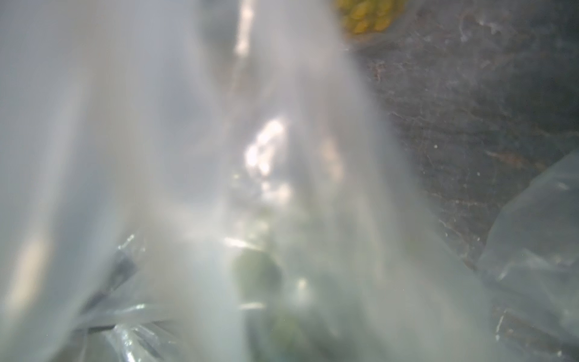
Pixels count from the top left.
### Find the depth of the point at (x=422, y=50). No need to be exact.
220 millimetres

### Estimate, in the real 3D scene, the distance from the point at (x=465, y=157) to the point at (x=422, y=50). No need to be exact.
116 millimetres

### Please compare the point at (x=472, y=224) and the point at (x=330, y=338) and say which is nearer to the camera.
The point at (x=330, y=338)

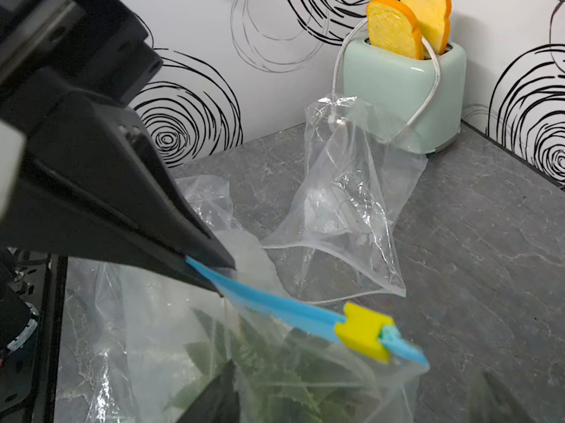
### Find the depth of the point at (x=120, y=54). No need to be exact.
154 millimetres

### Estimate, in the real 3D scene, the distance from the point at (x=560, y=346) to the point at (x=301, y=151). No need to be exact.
499 millimetres

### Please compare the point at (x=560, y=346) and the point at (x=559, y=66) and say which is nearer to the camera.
The point at (x=560, y=346)

